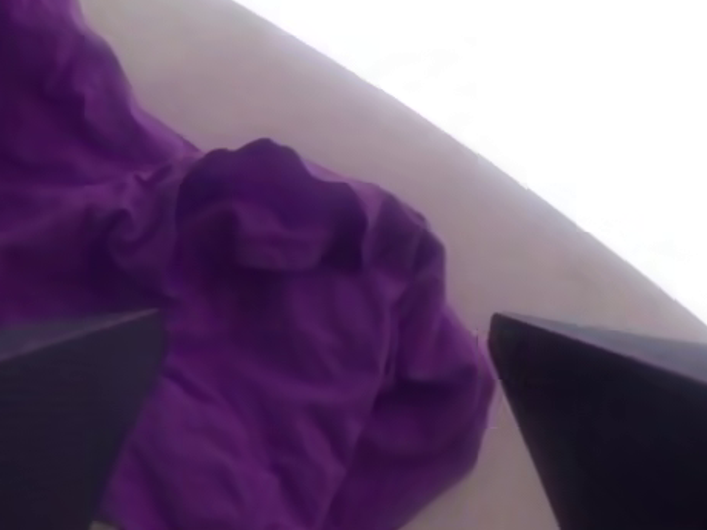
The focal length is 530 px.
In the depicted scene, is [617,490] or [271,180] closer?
[617,490]

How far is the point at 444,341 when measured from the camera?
258 millimetres

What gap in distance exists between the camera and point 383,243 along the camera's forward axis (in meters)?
0.261

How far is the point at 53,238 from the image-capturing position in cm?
19.8

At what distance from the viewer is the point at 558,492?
0.081 meters

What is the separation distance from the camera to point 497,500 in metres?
0.267

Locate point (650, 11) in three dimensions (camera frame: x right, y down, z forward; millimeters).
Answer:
(288, -229, 401)

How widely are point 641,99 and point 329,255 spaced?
0.420 meters

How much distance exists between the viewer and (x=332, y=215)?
0.812 feet

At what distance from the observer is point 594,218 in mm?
575

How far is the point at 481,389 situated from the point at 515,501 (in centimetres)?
7.8

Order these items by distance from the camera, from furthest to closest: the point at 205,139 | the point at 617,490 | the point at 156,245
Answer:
the point at 205,139 → the point at 156,245 → the point at 617,490

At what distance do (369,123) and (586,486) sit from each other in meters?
0.304

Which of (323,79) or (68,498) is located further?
(323,79)

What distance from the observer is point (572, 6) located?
450 mm

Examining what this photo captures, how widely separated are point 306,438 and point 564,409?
16.7 cm

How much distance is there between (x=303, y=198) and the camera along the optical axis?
9.62 inches

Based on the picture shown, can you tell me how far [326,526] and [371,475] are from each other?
34 mm

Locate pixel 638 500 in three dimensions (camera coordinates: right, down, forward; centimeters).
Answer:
(3.9, 3.4, 6.0)

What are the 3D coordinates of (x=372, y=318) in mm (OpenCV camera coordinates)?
(9, 25, 243)

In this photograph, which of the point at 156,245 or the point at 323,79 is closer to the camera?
the point at 156,245

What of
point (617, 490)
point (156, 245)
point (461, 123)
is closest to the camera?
point (617, 490)

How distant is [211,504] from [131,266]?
108 mm
